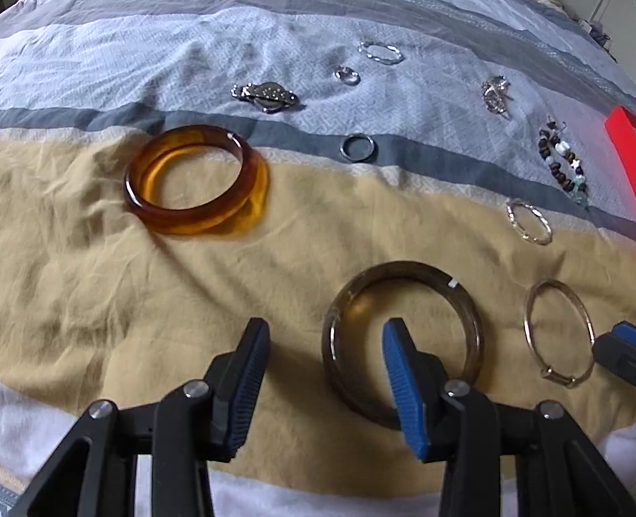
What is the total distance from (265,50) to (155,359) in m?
0.240

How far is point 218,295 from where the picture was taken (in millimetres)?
141

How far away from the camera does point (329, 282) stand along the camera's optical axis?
15.2cm

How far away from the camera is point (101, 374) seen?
120 millimetres

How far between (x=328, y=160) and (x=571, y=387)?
0.647ft

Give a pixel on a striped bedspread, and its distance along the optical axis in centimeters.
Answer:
(63, 254), 13.9 centimeters

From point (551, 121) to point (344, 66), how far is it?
0.217m

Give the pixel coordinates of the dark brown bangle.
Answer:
(334,345)

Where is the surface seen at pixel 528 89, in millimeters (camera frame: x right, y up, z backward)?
(230, 182, -273)

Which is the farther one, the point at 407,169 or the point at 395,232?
the point at 407,169

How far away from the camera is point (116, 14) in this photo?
0.884 ft

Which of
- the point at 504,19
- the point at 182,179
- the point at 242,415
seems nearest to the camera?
the point at 242,415

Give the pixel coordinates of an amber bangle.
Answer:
(197, 179)

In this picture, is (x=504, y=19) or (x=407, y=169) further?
(x=504, y=19)

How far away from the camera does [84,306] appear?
130 millimetres

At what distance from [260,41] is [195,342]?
9.66 inches

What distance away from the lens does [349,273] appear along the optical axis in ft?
0.507

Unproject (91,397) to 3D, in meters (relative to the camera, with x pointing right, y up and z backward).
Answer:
(-0.103, -0.065, -0.115)

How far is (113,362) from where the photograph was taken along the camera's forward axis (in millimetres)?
122

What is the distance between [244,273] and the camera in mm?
149
